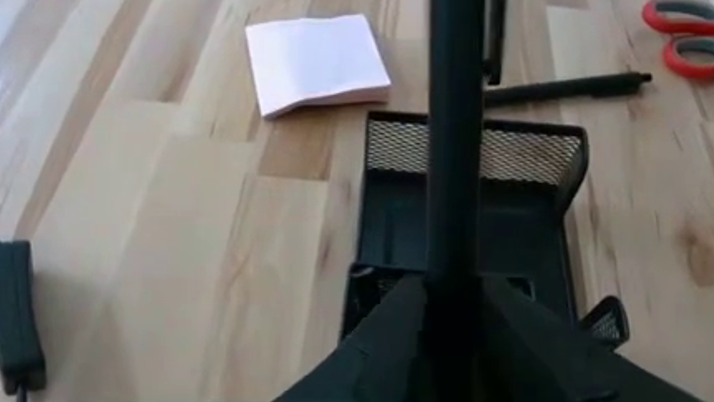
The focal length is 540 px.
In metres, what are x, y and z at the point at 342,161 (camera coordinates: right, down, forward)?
(-0.007, -0.021, 0.296)

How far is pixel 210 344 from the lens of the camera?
9.41 inches

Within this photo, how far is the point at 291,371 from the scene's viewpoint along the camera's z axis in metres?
0.232

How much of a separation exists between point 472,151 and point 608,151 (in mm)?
244

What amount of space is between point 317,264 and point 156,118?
0.129 meters

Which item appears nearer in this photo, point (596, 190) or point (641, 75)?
point (596, 190)

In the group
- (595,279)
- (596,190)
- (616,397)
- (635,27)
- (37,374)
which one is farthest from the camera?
(635,27)

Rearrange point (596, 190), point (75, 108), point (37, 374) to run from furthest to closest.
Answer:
point (75, 108)
point (596, 190)
point (37, 374)

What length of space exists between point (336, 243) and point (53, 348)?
0.128m

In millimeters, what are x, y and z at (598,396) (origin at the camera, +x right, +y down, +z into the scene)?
(27, 22, 58)

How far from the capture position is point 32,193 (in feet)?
0.924

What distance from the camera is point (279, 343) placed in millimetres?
239

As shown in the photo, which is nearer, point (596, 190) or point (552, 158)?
point (552, 158)

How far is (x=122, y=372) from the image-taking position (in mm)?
232

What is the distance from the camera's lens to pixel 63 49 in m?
0.340

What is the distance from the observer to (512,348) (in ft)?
0.258

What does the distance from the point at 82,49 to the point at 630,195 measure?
1.091 ft

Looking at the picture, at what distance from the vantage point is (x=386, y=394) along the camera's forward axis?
0.198ft

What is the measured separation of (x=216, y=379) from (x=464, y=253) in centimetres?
16.8

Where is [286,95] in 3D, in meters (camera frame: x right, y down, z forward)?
(-0.039, -0.060, 0.312)

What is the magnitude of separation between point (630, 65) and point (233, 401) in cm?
31.4

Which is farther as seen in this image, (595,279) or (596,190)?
(596,190)

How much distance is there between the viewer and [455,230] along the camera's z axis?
0.097 meters
